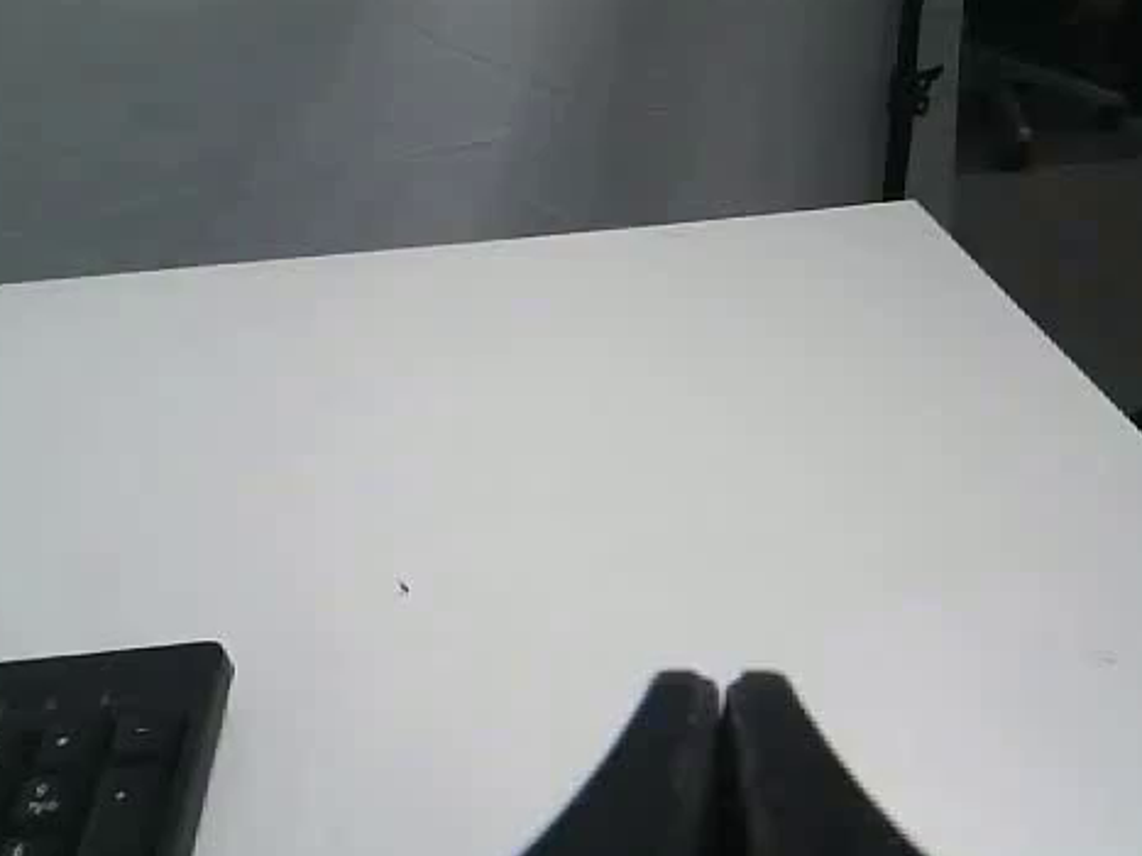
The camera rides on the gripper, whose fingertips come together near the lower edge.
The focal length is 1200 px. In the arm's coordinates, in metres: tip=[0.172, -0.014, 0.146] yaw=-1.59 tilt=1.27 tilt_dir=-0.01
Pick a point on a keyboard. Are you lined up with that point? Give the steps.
Keyboard: pixel (67, 766)
Spot straight below the gripper: below the image
Error right in the image ≈ -0.175 m
Error up in the image ≈ 0.141 m
Image right, in the arm's axes = (cos(yaw), sin(yaw)) = (cos(-1.59), sin(-1.59)) = (-0.019, -1.000)
Image up, in the arm's axes = (-sin(yaw), cos(yaw)) = (1.000, -0.019)
Move = error right × image right + error up × image up = -0.175 × (-0.019, -1.000) + 0.141 × (1.000, -0.019) = (0.144, 0.172) m
Goal = tip + move = (0.172, -0.014) + (0.144, 0.172) = (0.316, 0.158) m
Distance to move = √(0.144² + 0.172²) = 0.224 m
Lined up (within 0.02 m)? 0.224 ≥ 0.02, so no
